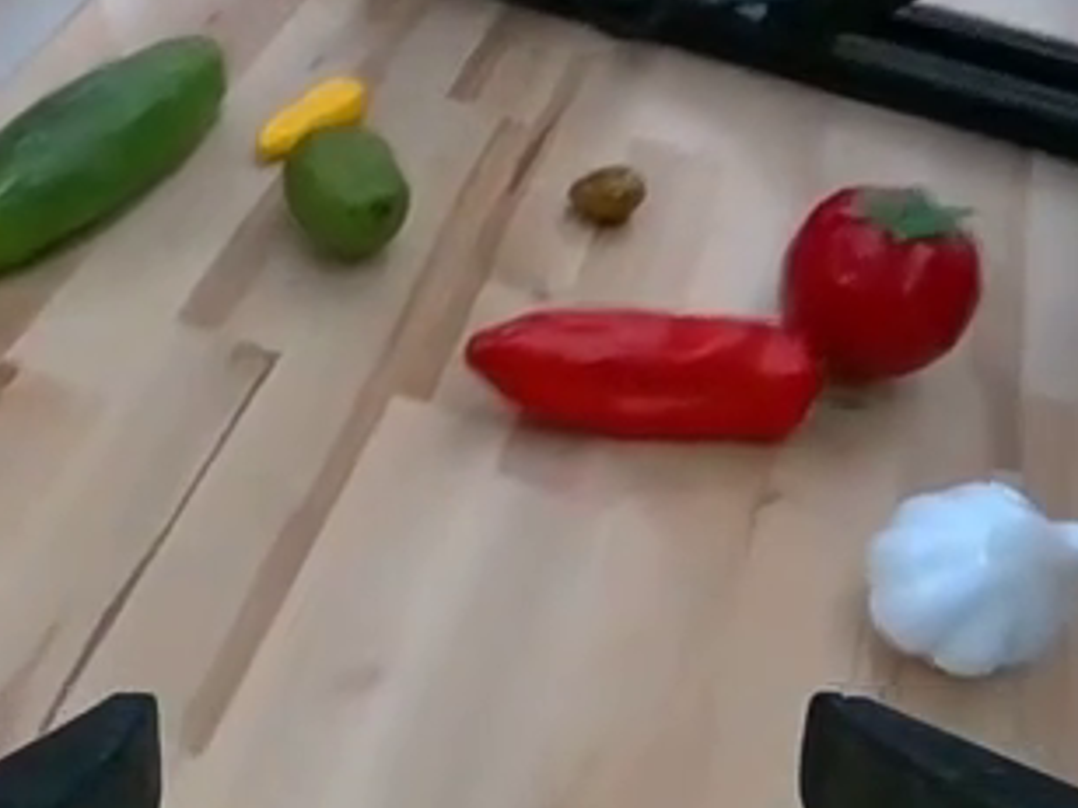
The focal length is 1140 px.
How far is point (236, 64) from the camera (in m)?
0.521
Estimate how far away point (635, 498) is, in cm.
38.8
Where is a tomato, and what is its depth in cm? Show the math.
Pixel: (883, 257)
Endpoints: (880, 190), (880, 379)
Size in the image = 379 - 190 = 189 px
Real size ~ 6.6 cm
Depth = focal length * real size / size in the image = 1140 * 6.6 / 189 = 39.8 cm
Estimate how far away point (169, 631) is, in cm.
34.2
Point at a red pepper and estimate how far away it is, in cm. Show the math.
Pixel: (610, 372)
Endpoints: (466, 358), (818, 389)
Size in the image = sqrt((818 - 466)**2 + (389 - 358)**2) = 353 px
Real size ~ 12.2 cm
Depth = focal length * real size / size in the image = 1140 * 12.2 / 353 = 39.4 cm
